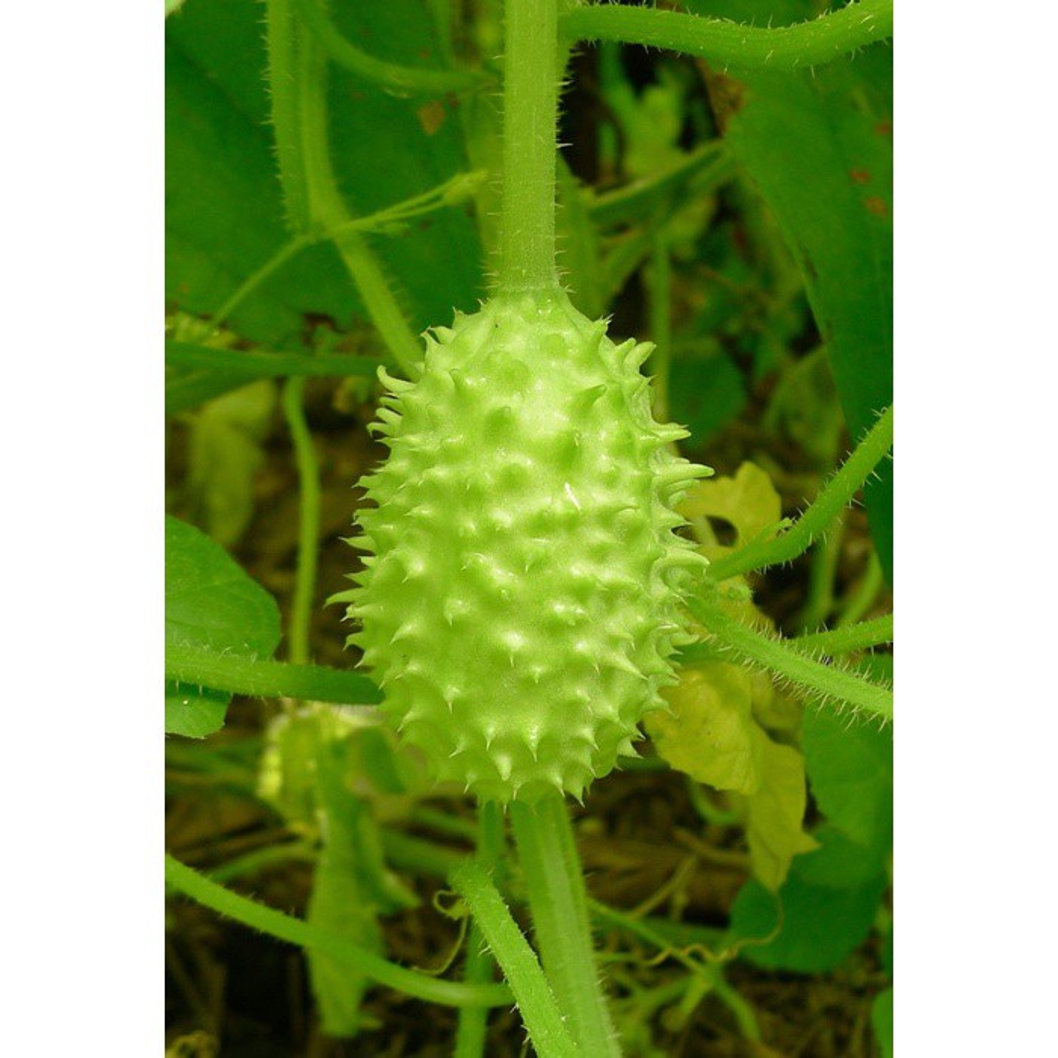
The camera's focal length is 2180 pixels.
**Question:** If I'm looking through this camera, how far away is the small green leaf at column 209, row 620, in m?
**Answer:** 0.239 m.

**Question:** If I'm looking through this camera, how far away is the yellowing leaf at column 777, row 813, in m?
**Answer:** 0.267 m.

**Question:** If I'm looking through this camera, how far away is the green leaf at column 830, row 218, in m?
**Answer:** 0.254 m.

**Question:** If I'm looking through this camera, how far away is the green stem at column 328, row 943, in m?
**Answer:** 0.250 m.

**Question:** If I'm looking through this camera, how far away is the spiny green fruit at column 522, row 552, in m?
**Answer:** 0.205 m.

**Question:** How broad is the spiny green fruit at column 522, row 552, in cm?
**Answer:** 3.3 cm.

